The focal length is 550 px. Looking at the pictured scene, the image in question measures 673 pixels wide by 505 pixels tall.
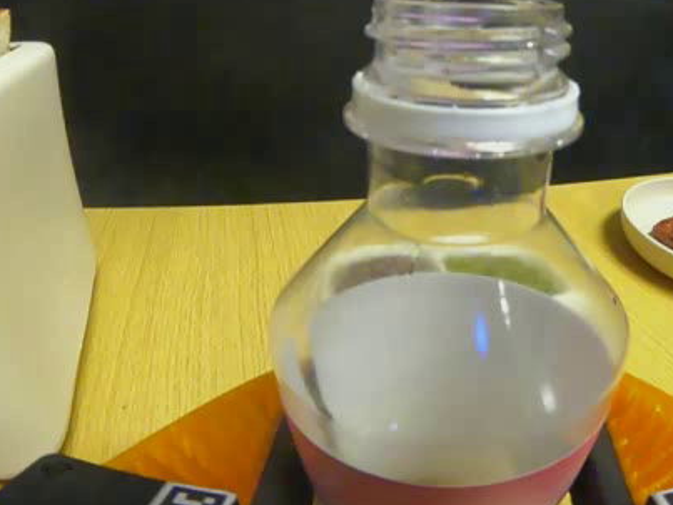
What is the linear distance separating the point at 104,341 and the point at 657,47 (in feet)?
2.463

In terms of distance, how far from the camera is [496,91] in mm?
71

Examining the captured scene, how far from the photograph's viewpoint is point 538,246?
8.6 centimetres

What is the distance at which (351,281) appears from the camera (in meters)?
0.090

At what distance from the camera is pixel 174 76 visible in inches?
17.92

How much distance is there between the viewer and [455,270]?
0.275 ft

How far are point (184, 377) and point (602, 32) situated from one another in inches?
24.64

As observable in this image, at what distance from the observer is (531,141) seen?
73 mm

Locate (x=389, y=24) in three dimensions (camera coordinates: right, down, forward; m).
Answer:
(0.007, -0.038, 0.074)

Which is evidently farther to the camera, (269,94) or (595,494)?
(269,94)

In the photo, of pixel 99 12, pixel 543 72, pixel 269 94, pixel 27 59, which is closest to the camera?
pixel 543 72

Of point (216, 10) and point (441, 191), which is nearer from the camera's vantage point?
point (441, 191)

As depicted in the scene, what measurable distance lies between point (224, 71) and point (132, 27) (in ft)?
0.321

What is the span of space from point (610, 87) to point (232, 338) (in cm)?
59.6

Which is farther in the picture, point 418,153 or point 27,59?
point 27,59

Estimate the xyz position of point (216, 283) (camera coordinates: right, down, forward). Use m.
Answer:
(-0.074, 0.024, 0.333)

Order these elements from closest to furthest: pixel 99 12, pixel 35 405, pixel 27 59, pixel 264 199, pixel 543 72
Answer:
pixel 543 72
pixel 35 405
pixel 27 59
pixel 99 12
pixel 264 199

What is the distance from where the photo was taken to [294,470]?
109mm

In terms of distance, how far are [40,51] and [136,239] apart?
17.0cm

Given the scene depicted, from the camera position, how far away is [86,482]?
0.284 ft

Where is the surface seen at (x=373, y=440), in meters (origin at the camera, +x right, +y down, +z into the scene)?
(0.004, 0.035, 0.083)

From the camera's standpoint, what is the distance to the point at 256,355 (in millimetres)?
278

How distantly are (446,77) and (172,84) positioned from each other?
0.444 meters
